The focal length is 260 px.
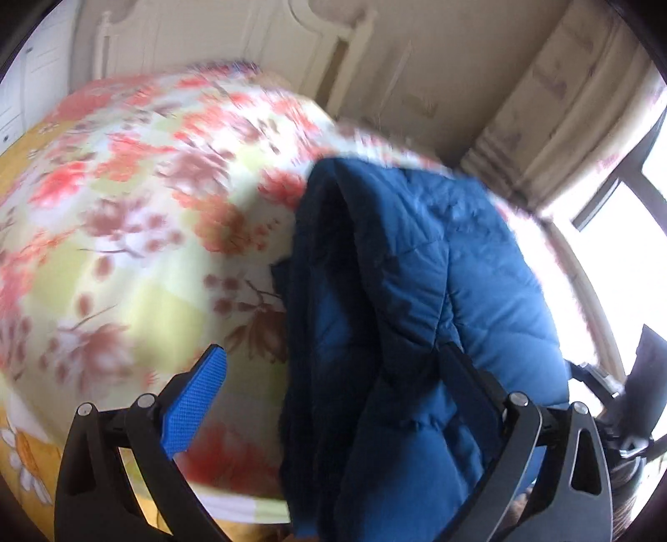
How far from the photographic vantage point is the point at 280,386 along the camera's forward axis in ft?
0.56

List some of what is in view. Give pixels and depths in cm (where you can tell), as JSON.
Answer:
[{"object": "curtained window", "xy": [634, 234]}, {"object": "jacket", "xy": [417, 313], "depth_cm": 11.8}]

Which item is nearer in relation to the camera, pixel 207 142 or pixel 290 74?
pixel 207 142

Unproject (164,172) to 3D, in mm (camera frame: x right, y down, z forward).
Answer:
(-160, -96, 193)

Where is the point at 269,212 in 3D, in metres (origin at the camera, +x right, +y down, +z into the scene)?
(-0.067, -0.066, 0.264)

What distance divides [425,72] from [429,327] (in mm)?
1270

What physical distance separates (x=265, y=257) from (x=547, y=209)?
2.763 feet

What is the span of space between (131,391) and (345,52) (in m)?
1.25

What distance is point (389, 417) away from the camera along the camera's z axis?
0.10m

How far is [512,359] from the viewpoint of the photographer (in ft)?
0.35

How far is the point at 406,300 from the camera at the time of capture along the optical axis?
121 millimetres

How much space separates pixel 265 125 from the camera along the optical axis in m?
0.33

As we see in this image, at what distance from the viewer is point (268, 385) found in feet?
0.55

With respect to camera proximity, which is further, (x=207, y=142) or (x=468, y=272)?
(x=207, y=142)

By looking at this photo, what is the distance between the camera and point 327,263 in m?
0.15

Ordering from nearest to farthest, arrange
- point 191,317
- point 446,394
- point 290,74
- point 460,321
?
point 446,394 < point 460,321 < point 191,317 < point 290,74

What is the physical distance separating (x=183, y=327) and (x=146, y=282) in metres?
0.04

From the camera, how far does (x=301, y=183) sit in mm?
319
